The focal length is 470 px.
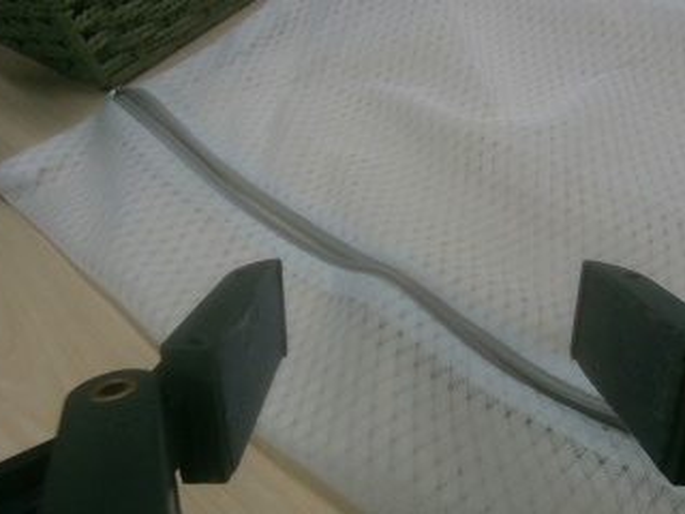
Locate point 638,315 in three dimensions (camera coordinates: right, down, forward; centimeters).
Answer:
(5.1, 1.0, 7.6)

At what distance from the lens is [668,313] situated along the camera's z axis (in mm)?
71

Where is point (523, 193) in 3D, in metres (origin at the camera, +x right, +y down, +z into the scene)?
(0.081, -0.028, 0.201)

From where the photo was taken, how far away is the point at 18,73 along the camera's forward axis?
0.317 meters

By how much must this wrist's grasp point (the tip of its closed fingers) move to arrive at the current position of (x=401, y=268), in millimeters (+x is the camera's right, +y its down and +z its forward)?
(4, -2, 73)

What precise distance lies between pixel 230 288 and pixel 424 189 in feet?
0.455

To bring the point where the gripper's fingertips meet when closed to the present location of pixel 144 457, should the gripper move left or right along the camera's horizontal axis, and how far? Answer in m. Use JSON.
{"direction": "left", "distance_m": 0.042}

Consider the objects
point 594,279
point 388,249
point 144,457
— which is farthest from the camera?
point 388,249

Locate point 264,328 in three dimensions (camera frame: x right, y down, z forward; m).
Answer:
(-0.015, 0.014, 0.090)

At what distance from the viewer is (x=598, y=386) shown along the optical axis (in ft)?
0.289

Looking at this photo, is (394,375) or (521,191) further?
(521,191)

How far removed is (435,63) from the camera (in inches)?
10.16

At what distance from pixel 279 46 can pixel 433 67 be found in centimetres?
9.4

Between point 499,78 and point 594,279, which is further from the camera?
point 499,78

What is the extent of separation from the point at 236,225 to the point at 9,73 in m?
0.223

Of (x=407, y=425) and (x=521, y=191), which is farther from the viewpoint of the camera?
(x=521, y=191)

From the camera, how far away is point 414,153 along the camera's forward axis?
223 mm

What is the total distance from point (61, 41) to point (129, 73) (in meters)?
0.035

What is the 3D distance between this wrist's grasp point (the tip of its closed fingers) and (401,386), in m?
0.058

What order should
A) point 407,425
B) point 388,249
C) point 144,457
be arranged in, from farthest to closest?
point 388,249 > point 407,425 > point 144,457

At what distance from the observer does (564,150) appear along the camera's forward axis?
0.212 metres

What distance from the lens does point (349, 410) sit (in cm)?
15.9

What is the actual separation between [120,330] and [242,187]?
80 mm

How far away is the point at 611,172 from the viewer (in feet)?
0.659

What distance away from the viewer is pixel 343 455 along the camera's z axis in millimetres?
152

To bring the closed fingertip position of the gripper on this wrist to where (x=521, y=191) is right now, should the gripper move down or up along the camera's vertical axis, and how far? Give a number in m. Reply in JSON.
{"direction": "up", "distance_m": 0.036}

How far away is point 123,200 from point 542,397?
0.206 m
